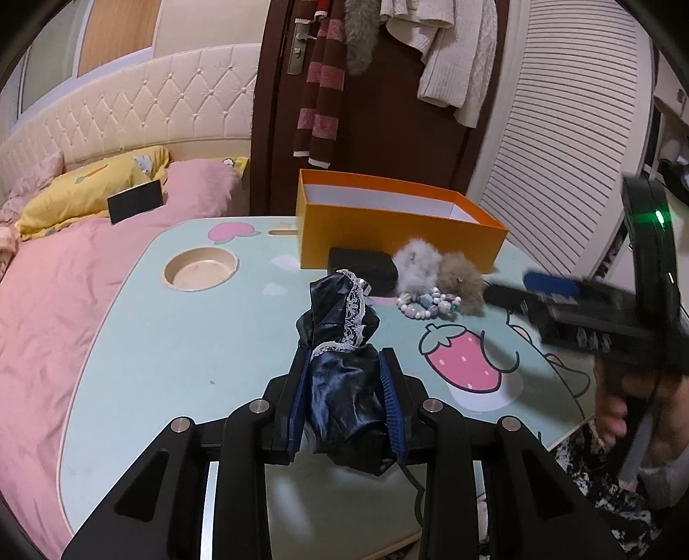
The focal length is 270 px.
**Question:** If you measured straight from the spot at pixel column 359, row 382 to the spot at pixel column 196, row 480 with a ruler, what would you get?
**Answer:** 0.070 metres

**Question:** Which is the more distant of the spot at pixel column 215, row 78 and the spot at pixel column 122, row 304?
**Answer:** The spot at pixel column 215, row 78

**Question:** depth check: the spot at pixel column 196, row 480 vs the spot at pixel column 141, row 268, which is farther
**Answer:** The spot at pixel column 141, row 268

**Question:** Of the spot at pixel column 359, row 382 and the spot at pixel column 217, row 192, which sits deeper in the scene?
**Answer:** The spot at pixel column 217, row 192

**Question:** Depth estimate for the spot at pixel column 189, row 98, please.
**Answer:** 0.594 metres

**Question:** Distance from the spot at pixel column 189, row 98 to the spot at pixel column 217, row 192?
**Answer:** 0.415 metres

